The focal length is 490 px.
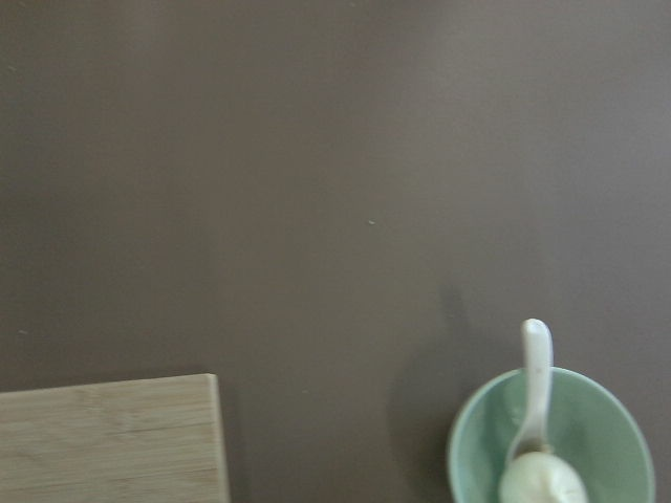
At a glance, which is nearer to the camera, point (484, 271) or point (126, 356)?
point (126, 356)

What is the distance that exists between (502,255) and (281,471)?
240 mm

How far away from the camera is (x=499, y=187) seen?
0.410 m

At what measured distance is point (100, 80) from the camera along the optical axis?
402 mm

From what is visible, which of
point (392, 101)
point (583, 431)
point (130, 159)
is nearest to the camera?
point (583, 431)

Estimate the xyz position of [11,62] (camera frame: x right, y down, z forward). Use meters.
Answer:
(-0.267, -0.158, 0.398)

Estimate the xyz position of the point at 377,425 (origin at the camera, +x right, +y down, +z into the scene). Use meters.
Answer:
(0.031, 0.129, 0.366)

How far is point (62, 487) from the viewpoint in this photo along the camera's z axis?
13.00 inches

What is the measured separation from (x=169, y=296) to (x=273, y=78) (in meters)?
0.200

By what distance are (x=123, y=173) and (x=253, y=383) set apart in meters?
0.195

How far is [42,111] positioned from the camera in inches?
15.49

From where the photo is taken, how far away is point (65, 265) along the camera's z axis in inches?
14.67

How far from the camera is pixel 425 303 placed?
0.387 metres

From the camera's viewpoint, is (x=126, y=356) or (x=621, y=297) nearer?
(x=126, y=356)

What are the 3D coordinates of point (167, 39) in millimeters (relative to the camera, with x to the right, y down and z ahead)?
(-143, -183, 413)

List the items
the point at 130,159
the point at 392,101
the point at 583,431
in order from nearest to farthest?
the point at 583,431, the point at 130,159, the point at 392,101

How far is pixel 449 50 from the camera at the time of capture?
1.416ft

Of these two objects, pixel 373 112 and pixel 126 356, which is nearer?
pixel 126 356

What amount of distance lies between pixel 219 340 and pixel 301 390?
0.238 feet

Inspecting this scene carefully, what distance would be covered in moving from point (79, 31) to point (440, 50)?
30.9 centimetres

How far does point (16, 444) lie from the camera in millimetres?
333

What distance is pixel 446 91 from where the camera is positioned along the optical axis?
0.423m

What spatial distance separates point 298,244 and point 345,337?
0.082 m
